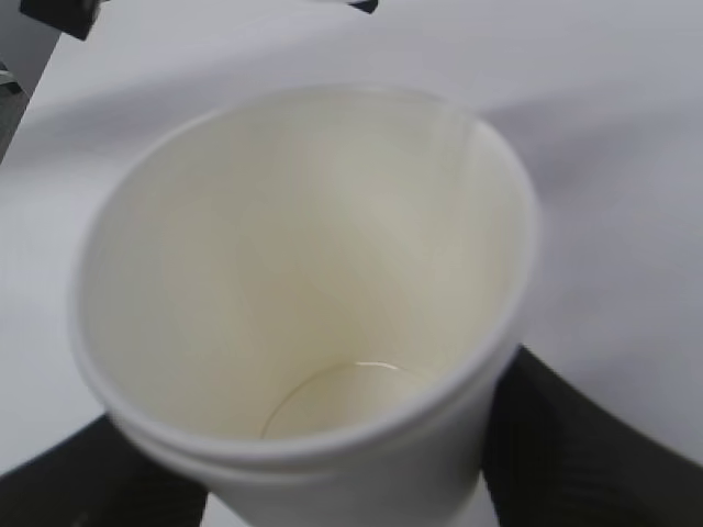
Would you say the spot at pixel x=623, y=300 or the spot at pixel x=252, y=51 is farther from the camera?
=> spot at pixel x=252, y=51
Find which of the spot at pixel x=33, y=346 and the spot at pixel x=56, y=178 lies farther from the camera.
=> spot at pixel x=56, y=178
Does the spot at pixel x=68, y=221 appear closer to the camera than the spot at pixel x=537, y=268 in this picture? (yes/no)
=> no
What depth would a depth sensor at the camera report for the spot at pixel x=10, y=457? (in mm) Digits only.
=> 227
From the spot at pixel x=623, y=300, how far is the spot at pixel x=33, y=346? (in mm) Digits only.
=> 273
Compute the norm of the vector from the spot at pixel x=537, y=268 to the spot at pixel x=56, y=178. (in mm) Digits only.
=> 318
